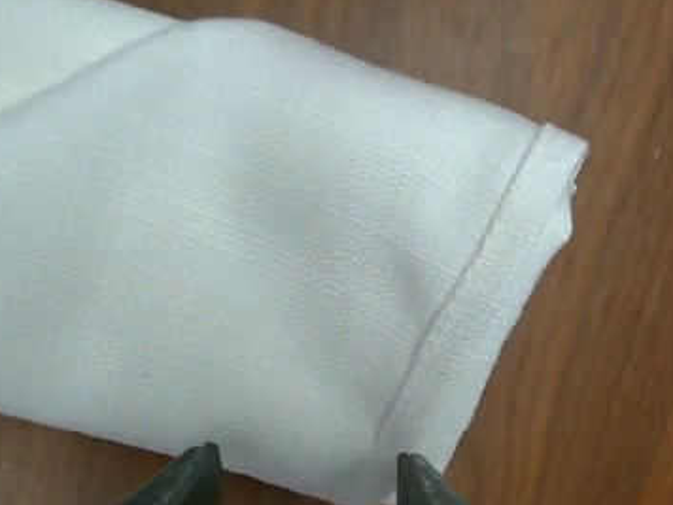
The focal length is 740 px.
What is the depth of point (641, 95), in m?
0.19
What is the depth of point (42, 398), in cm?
14.6
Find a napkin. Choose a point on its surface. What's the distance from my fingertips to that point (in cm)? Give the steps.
Where the fingertips would meet: pixel (306, 468), depth ≈ 14.8 cm
Napkin: pixel (29, 197), depth ≈ 13.4 cm
Forward = object depth - fingertip depth = 13.4 - 14.8 = -1.4 cm
Right of the fingertips ≈ -5.0 cm
Down from the fingertips ≈ -5.2 cm
Distance = sqrt(forward^2 + right^2 + down^2) = sqrt((-1.4)^2 + (-5.0)^2 + (-5.2)^2) = 7.3 cm
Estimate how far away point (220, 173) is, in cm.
13.9
